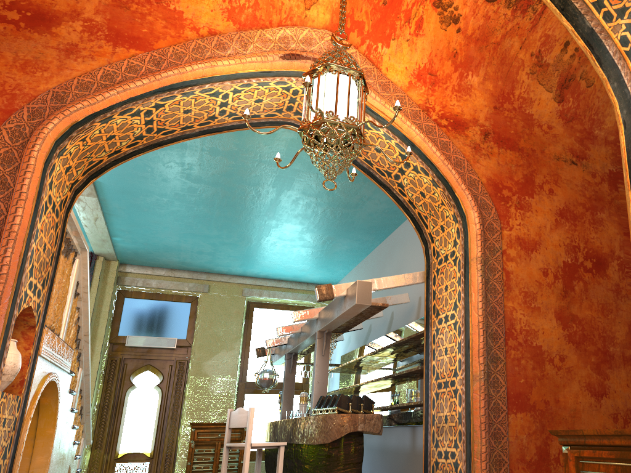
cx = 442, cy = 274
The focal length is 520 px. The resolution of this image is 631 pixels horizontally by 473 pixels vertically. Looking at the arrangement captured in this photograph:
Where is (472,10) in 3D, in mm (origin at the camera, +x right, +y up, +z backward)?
(267, 2673, -5313)

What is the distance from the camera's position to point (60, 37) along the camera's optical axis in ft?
13.4

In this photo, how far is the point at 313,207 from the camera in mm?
8250

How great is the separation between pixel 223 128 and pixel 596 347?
15.3 ft

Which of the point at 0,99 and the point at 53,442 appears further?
the point at 53,442

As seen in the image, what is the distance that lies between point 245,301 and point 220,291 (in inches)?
22.2

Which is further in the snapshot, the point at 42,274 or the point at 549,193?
the point at 549,193

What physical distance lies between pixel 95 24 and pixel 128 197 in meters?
4.10

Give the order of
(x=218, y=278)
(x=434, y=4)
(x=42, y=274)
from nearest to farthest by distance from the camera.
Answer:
(x=42, y=274) → (x=434, y=4) → (x=218, y=278)

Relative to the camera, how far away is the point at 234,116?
542 cm

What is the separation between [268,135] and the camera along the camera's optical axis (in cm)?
624

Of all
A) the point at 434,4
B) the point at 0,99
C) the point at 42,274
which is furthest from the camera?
the point at 434,4

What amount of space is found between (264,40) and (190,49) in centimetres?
63

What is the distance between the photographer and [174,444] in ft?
34.4

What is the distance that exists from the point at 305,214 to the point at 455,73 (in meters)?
3.92

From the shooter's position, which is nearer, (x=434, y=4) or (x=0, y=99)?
(x=0, y=99)

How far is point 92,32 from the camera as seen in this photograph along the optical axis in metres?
4.20

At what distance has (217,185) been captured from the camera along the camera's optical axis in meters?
7.45

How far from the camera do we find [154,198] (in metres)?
7.82

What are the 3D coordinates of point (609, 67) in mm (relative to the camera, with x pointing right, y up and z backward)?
(1109, 1397, -3546)

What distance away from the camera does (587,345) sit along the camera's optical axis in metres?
5.62

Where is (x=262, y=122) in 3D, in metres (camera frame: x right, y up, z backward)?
(-1.99, 1.65, -5.74)

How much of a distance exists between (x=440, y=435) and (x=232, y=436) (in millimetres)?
6635
